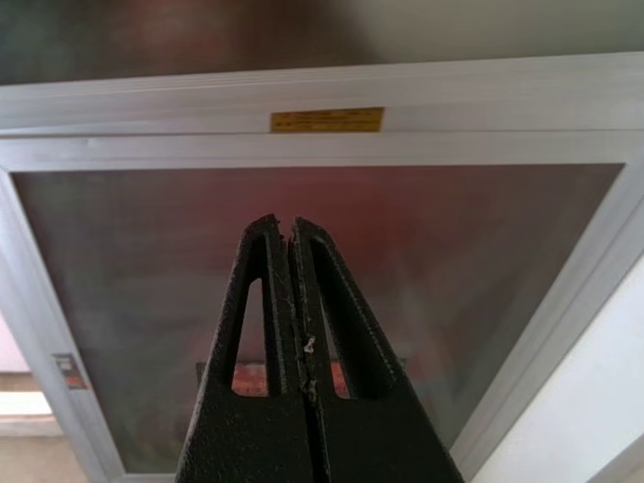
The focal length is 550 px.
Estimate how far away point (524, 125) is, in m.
0.45
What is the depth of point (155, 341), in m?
0.68
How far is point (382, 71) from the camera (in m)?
0.42
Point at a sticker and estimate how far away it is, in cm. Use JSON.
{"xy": [358, 119], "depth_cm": 44.2}
